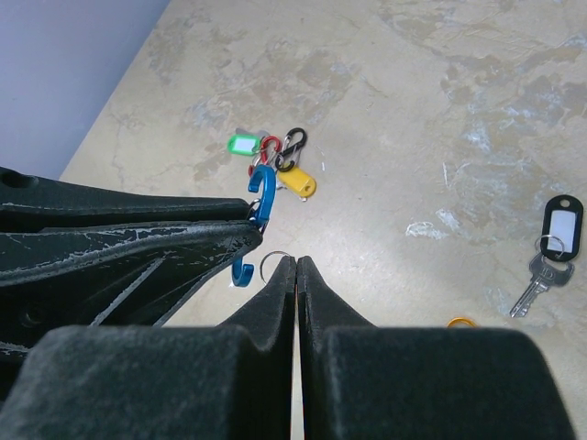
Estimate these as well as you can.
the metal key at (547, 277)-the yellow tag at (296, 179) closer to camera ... The metal key.
